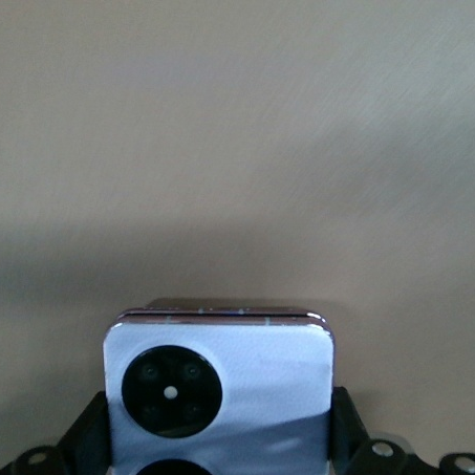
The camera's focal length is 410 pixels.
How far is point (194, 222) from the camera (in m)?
0.143
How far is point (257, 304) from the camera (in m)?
0.147
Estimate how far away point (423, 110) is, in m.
0.135
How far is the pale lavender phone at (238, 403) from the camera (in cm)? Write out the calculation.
Actual size ≈ 7.1 cm
Edges: (109, 403), (329, 403)
Size in the image = 329 - 109 = 220 px
Depth = focal length · actual size / size in the image = 410 · 7.1 / 220 = 13.2 cm
